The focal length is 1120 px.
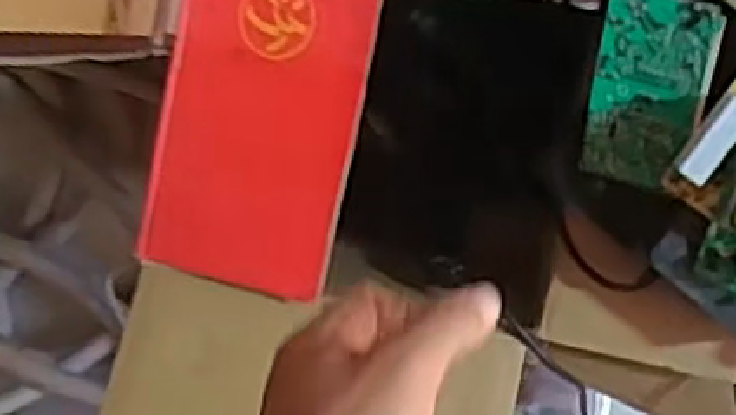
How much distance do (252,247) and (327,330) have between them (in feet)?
1.10

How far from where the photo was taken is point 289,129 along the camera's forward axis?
766 millimetres

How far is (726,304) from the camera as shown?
26.44 inches

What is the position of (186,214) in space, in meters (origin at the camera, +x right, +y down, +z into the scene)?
(-0.123, 0.004, 0.795)

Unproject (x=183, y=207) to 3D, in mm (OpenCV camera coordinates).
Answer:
(-126, -1, 796)

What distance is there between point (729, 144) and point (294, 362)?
29.2 centimetres

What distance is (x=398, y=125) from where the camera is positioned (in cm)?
101.1

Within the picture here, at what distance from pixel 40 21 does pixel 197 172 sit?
221mm

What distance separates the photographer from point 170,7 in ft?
2.51

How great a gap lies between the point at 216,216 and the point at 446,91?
0.30 meters

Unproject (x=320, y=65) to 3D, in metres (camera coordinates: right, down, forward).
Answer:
(-0.031, -0.096, 0.756)

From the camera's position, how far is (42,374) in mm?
1073

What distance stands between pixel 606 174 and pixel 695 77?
0.284 feet

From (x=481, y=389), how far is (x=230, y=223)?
0.21 m

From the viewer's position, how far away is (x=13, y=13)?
0.56 metres

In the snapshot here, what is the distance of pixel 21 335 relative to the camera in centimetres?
112.4

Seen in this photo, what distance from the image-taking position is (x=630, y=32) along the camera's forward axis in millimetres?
654

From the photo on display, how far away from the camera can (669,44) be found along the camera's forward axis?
2.116 ft
